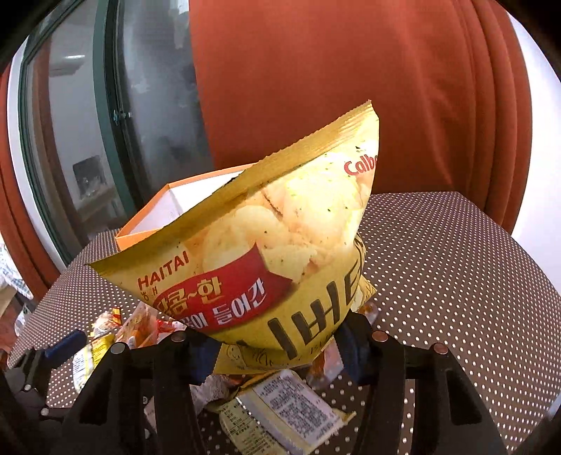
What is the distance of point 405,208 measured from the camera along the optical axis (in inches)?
17.10

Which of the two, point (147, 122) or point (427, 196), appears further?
point (147, 122)

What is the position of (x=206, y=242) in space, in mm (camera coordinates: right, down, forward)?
(-21, 1, 61)

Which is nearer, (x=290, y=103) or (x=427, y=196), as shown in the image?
(x=290, y=103)

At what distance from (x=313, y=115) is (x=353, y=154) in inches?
16.12

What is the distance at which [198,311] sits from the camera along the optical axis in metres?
0.07

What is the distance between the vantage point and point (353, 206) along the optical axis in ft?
0.23

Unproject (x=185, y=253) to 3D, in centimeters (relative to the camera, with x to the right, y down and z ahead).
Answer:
(-2.9, 0.5, 6.1)

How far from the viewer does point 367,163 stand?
0.07 metres

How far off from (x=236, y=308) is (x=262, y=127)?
17.38 inches

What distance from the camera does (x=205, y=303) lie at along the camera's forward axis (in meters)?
0.07

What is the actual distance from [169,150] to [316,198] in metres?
0.75

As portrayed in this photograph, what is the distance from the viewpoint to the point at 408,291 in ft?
0.80

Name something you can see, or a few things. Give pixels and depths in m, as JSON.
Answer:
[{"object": "table", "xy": [456, 280], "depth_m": 0.236}, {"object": "chip bag", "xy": [267, 252], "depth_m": 0.062}]

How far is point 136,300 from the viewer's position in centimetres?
29.0

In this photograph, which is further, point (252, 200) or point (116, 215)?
point (116, 215)

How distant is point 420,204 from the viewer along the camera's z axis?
437 millimetres

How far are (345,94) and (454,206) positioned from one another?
38.5 centimetres
